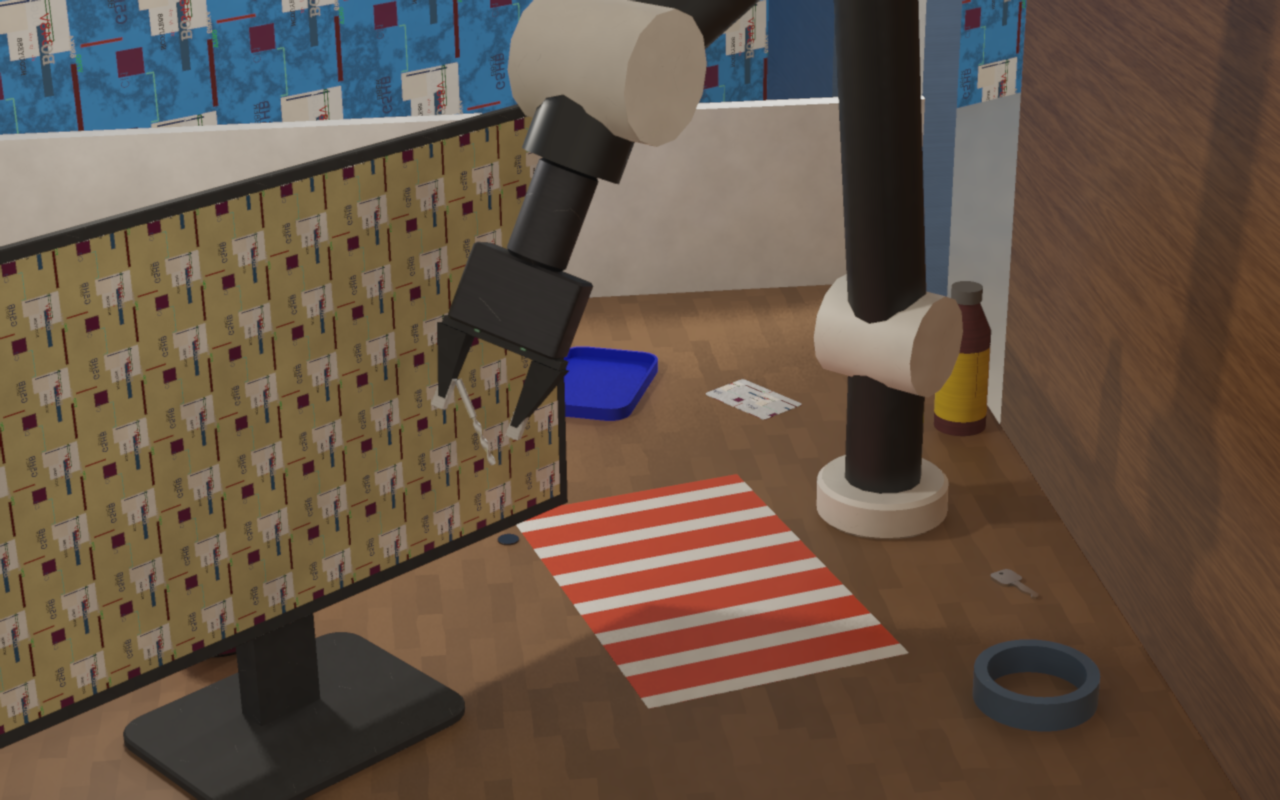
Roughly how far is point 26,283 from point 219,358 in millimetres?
165

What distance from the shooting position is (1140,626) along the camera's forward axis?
2177 millimetres

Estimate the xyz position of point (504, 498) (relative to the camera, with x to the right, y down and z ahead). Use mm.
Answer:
(-108, 79, 1770)

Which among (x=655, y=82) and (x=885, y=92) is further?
(x=885, y=92)

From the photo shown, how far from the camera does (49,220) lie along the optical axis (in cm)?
238.2

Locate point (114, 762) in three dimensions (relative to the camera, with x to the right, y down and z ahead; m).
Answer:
(-0.390, 0.269, 1.647)

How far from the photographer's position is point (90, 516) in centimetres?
149.3

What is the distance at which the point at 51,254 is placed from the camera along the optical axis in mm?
1413

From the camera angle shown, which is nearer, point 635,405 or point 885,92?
point 885,92

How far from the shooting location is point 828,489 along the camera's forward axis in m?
1.972

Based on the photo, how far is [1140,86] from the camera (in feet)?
6.843

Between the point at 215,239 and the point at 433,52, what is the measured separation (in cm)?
310.6

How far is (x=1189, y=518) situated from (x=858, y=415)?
0.333 m

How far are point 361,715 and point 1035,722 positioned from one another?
0.509m

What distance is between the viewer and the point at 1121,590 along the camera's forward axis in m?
2.229

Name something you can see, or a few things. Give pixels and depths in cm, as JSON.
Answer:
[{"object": "tray", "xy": [606, 382], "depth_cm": 226.9}]

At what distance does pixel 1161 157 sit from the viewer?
204.0cm

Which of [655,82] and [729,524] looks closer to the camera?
[655,82]
